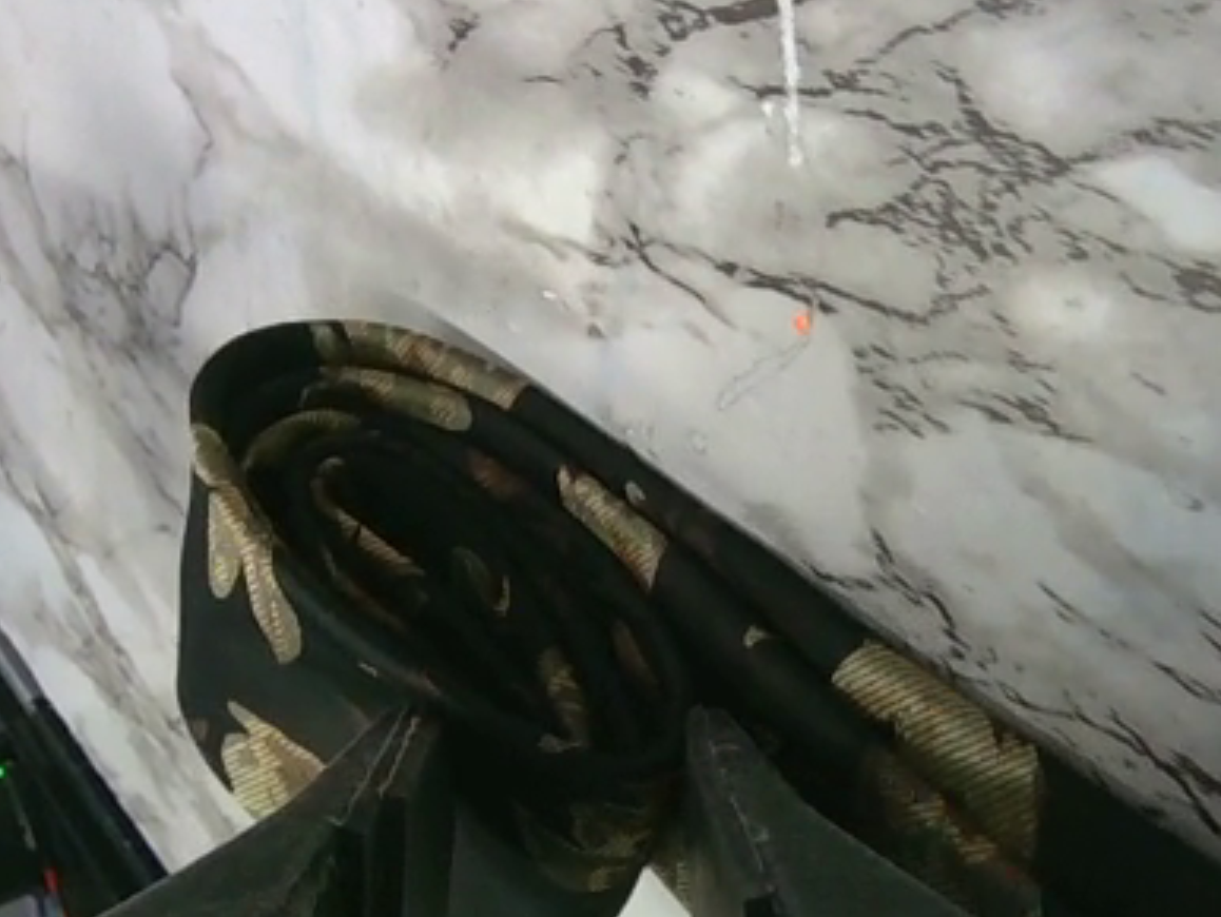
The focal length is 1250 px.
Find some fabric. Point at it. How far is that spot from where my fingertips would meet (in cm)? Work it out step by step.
Where the fingertips would meet: pixel (562, 734), depth: about 14.9 cm
Fabric: pixel (415, 529), depth: about 16.2 cm
Forward = object depth - fingertip depth = 16.2 - 14.9 = 1.3 cm
Right of the fingertips: about -2.0 cm
Down from the fingertips: about -2.5 cm
Total distance = sqrt(forward^2 + right^2 + down^2) = sqrt(1.3^2 + (-2.0)^2 + (-2.5)^2) = 3.5 cm
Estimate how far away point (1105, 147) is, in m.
0.10
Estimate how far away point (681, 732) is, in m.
0.14
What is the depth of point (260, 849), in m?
0.10
